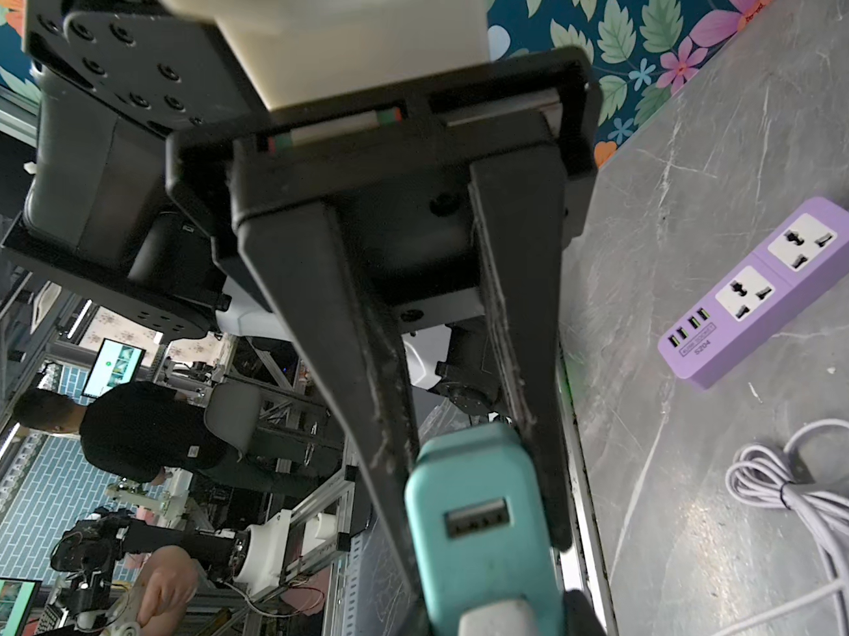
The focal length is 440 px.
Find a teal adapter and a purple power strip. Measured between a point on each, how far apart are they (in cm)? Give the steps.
Teal adapter: pixel (472, 488), depth ≈ 8.2 cm
Purple power strip: pixel (818, 245), depth ≈ 32.0 cm
Difference across the image ≈ 26.7 cm
Depth difference = 32.0 - 8.2 = 23.8 cm
Straight-line distance = √(difference across the image² + depth difference²) = √(26.7² + 23.8²) = 35.8 cm
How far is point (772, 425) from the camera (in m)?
0.331
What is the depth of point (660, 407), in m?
0.407
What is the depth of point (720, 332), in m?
0.355
